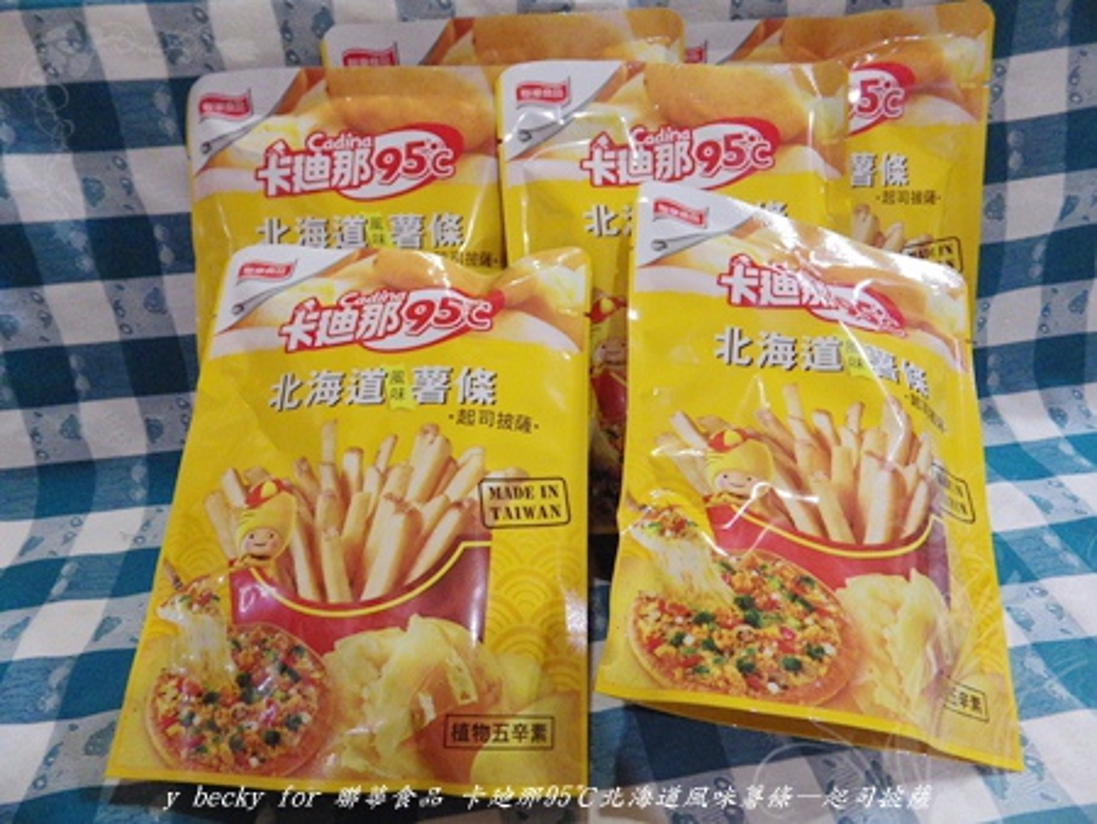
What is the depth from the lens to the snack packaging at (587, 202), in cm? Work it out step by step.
Edges: (605, 60), (605, 530)
Real size across the line of sight: about 17.0 cm
Size in the image = 530 - 60 = 470 px
Focal length: about 700 px
Distance = focal length * real size / size in the image = 700 * 17.0 / 470 = 25.3 cm
